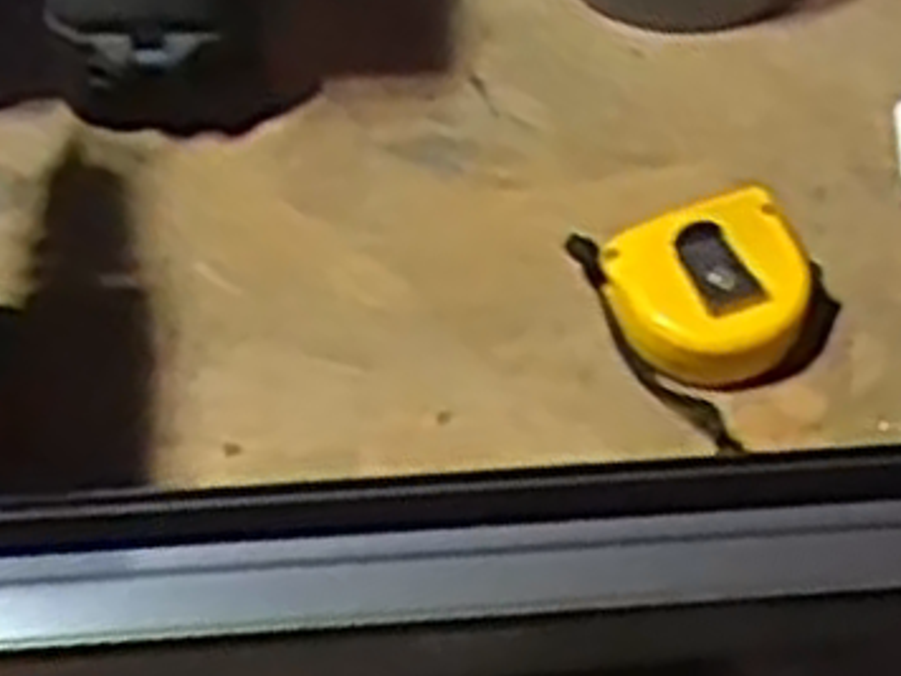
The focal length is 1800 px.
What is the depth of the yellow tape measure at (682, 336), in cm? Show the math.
Opposite edges: (624, 227), (745, 453)
Real size: about 8.9 cm
Apparent size = sqrt((745 - 624)^2 + (453 - 227)^2) = 256 px
Depth = focal length * real size / apparent size = 1800 * 8.9 / 256 = 62.6 cm
